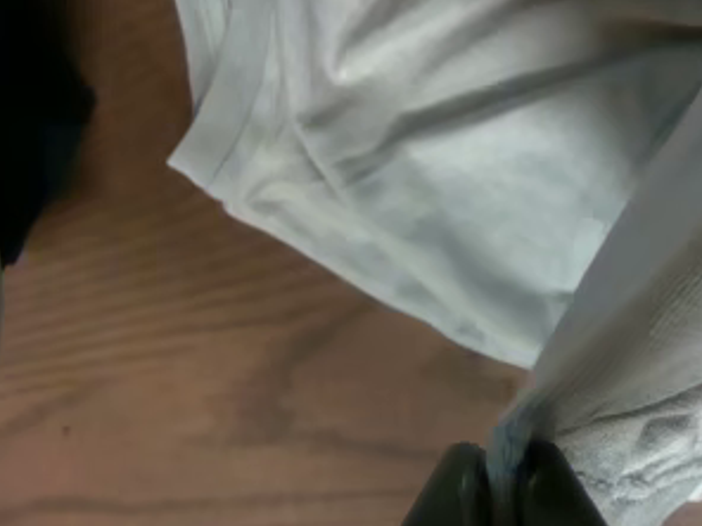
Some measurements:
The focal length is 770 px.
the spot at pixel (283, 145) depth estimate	23.2 centimetres
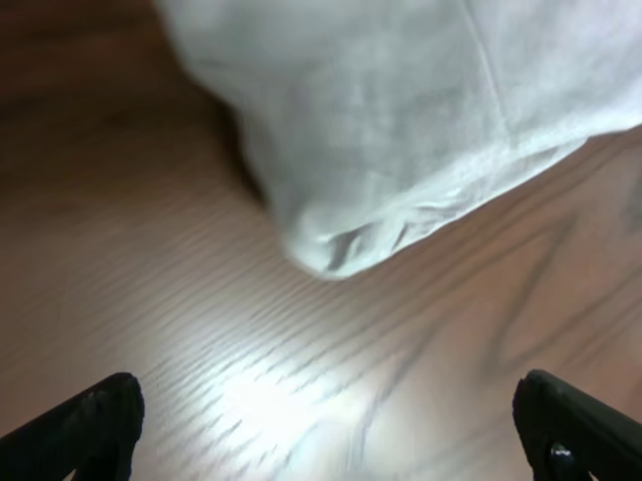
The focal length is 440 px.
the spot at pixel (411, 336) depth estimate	22.3 centimetres
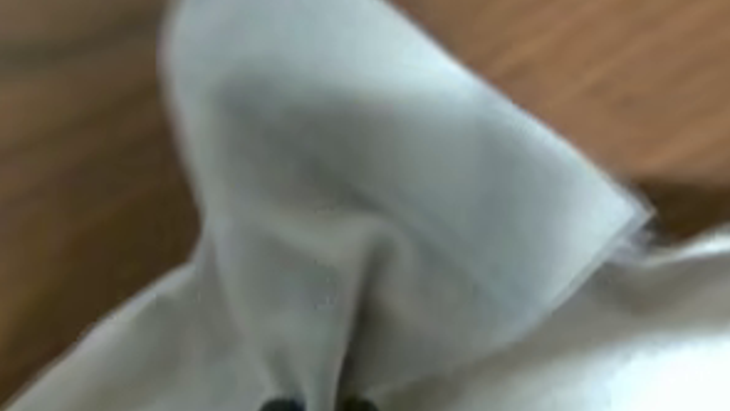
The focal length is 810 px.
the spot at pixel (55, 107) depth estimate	17.9 centimetres
